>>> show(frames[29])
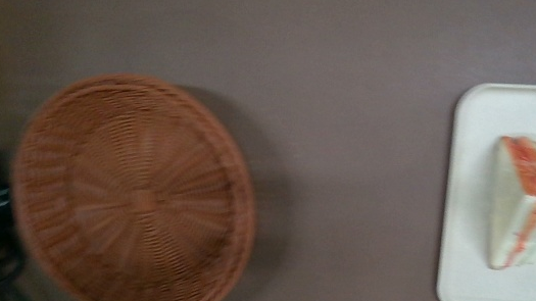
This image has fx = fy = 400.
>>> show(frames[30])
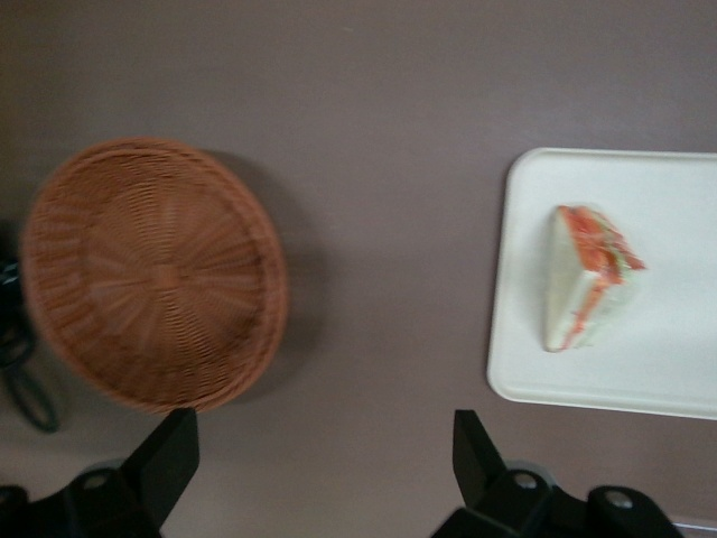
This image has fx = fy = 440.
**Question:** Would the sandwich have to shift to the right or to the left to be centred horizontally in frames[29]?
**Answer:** left

